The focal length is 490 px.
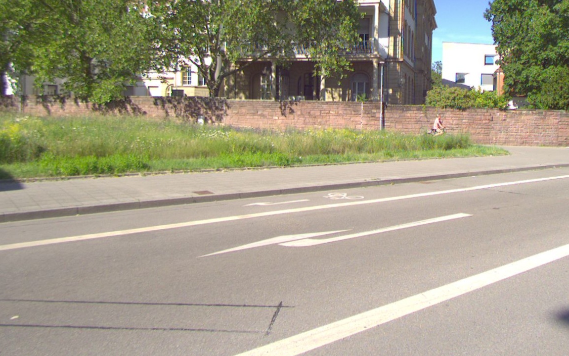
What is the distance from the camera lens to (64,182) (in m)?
10.6

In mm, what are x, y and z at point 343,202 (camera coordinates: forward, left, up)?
(9417, -1145, -453)

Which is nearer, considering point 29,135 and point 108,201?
point 108,201

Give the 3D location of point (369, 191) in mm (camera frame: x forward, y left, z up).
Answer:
(11051, -1937, -290)

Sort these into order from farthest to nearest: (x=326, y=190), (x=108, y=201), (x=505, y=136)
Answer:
1. (x=505, y=136)
2. (x=326, y=190)
3. (x=108, y=201)

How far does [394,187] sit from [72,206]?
22.2ft

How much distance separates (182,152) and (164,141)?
1.08 meters

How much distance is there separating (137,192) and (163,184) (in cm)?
97

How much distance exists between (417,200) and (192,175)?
536 centimetres

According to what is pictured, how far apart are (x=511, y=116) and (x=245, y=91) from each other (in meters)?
24.7

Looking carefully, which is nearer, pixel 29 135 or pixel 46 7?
pixel 29 135

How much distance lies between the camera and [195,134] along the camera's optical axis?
16.9 m

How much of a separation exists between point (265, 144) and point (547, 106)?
29.9m

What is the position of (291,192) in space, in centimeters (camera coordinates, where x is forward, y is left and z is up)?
(1086, -18, -29)

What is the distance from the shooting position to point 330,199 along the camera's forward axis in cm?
986

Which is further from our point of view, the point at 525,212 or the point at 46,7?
the point at 46,7

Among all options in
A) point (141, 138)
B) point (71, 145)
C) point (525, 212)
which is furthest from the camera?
point (141, 138)

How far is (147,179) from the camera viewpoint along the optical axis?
1123 cm

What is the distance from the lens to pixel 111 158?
12.3 m

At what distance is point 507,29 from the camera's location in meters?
37.1

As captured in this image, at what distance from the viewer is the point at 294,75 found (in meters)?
44.0

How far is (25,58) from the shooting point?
37.2 m

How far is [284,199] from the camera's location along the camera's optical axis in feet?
32.2
